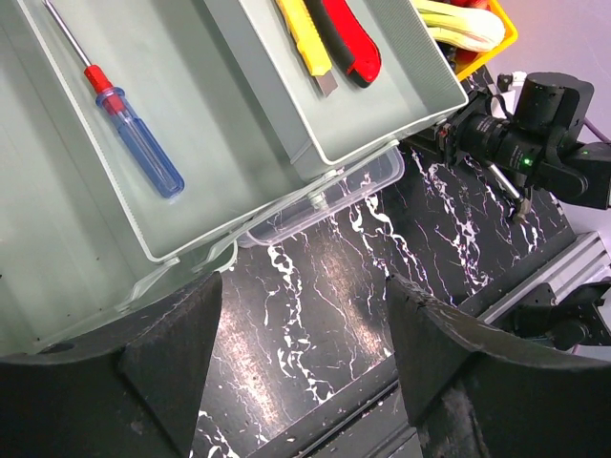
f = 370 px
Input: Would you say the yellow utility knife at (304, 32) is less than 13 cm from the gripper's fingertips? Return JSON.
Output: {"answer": false}
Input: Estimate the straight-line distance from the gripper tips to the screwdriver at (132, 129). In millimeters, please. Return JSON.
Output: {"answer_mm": 223}
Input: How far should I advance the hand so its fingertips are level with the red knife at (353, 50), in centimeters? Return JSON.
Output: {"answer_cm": 23.9}
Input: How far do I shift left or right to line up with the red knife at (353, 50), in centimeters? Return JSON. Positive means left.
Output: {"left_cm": -4.0}
